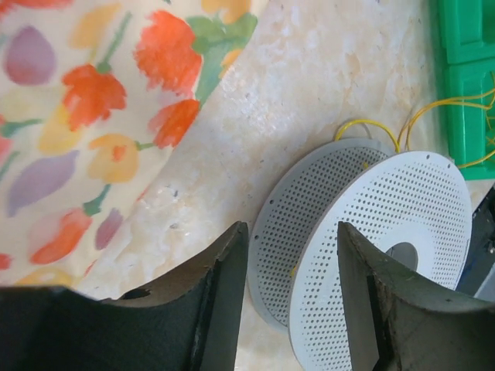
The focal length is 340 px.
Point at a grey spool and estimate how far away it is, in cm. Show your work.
Pixel: (308, 187)
Edges: (252, 304), (353, 138)
Size in the image = √((353 - 252)² + (304 - 138)²) = 194 px
True size ≈ 16.6 cm
Distance from the camera = focal length × true size / size in the image = 340 × 16.6 / 194 = 29.1 cm
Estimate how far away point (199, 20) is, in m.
0.19
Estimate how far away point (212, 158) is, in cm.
23.2
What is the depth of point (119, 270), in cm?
21.6
